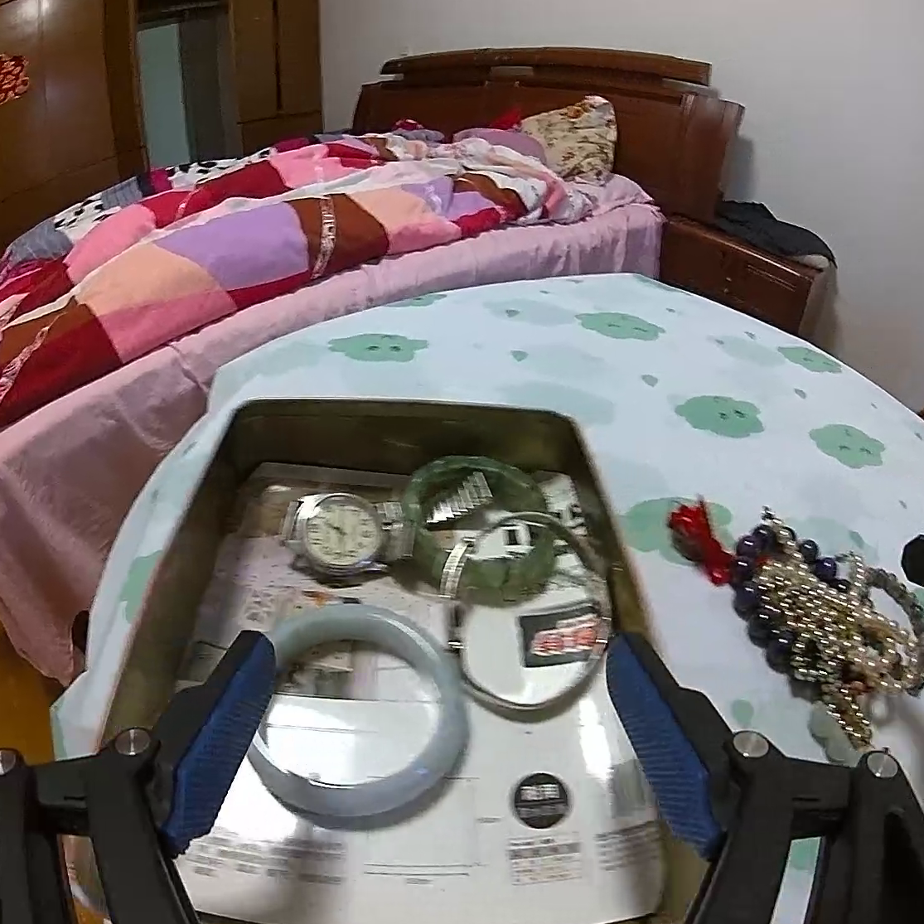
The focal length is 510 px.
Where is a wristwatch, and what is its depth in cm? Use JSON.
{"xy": [343, 534], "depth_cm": 19.7}
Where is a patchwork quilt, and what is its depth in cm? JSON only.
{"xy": [177, 249], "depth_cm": 68.2}
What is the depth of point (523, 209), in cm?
112.5
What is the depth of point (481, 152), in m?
1.24
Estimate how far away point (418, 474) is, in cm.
21.3
